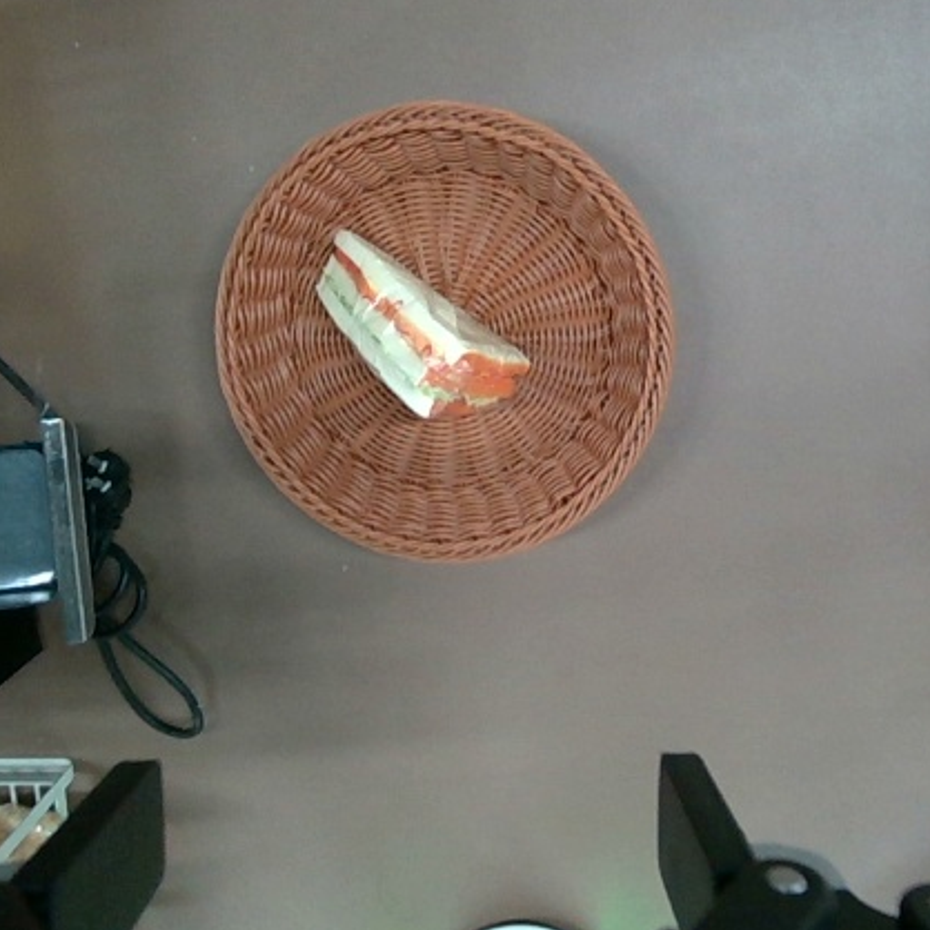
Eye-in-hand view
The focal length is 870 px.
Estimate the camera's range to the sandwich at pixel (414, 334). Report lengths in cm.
49.1cm
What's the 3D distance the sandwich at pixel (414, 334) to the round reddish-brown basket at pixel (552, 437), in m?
0.151m
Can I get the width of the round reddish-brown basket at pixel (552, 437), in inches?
11.5in
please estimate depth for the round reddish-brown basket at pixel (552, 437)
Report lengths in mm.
603mm
